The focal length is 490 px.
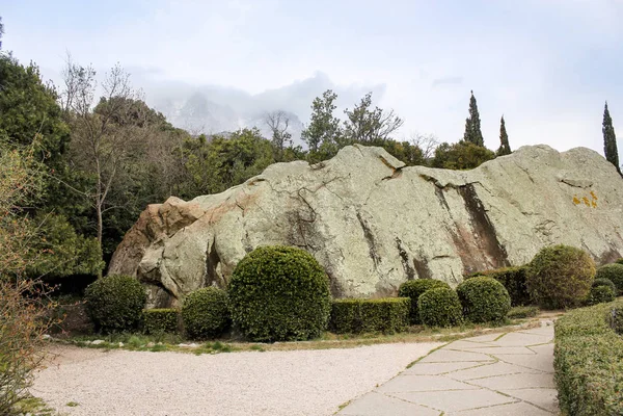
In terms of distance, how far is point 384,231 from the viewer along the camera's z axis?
1362cm

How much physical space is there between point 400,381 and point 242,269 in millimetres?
4499

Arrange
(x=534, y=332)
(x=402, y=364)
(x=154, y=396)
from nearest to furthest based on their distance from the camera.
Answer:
(x=154, y=396)
(x=402, y=364)
(x=534, y=332)

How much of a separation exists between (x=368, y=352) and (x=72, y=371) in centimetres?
495

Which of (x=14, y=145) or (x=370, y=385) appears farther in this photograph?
(x=14, y=145)

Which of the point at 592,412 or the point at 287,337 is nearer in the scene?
the point at 592,412

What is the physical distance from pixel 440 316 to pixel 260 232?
5002mm

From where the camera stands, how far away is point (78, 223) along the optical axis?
47.1 feet

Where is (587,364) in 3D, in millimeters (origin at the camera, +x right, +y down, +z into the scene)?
(2403, 1362, 4277)

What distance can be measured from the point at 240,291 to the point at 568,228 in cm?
1170

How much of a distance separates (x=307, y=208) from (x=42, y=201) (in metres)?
6.39

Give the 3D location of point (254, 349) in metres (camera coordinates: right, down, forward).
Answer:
(-1.06, 2.66, 9.23)

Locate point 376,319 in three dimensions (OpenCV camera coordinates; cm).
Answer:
(139, 238, 1048)

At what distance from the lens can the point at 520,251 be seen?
15008 mm

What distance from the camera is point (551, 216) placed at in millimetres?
16156

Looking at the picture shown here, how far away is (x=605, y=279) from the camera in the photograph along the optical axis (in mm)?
12258

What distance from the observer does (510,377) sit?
20.7 ft

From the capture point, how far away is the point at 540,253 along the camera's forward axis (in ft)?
39.3

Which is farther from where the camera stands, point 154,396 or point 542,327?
point 542,327

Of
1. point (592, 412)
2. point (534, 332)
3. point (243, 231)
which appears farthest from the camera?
point (243, 231)

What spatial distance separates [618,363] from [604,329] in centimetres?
227

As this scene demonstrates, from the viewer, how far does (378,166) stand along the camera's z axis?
14914mm

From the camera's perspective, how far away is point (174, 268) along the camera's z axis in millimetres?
12562
